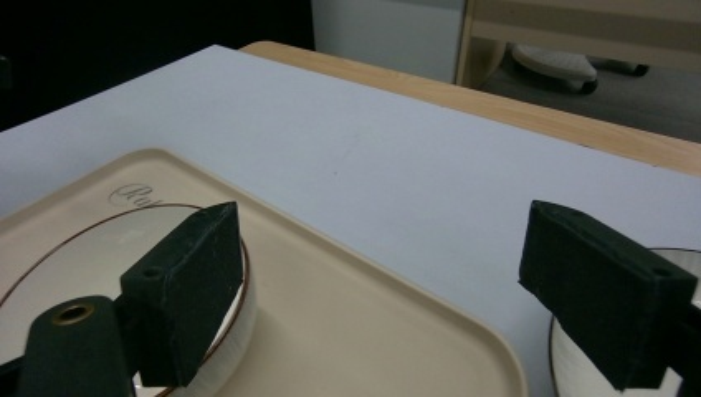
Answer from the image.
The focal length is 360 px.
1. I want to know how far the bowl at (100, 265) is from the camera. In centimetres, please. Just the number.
19.9
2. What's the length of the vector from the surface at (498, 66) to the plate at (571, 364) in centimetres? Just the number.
188.6
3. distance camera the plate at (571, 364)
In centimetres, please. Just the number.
16.8
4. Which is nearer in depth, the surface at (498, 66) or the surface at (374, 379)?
surface at (374, 379)
